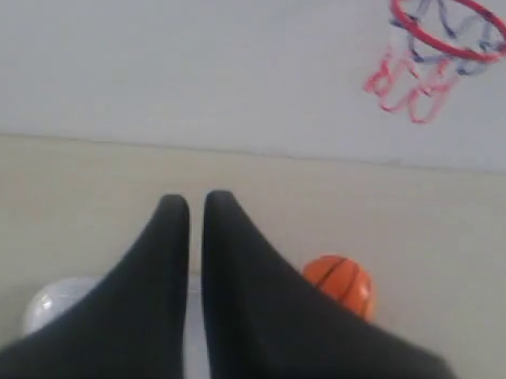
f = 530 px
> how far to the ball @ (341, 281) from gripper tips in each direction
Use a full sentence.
The three-part move needed to put the fingertips on the ball @ (341, 281) is 108 millimeters to the right, 189 millimeters down and 235 millimeters forward.
